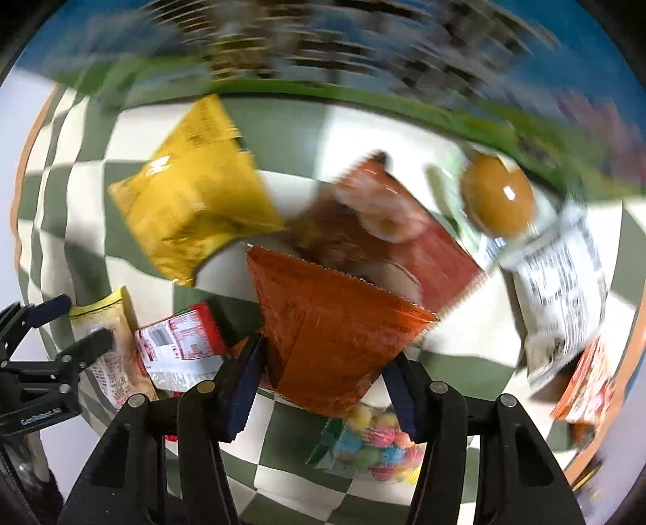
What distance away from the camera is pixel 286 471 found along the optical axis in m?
0.204

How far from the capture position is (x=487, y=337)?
15.8cm

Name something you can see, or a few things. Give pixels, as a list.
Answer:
- orange packet (335, 327)

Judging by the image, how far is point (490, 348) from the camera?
0.158m

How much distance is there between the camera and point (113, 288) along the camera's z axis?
0.202 m

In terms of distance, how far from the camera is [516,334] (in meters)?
0.154

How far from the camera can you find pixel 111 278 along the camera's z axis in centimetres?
20.3
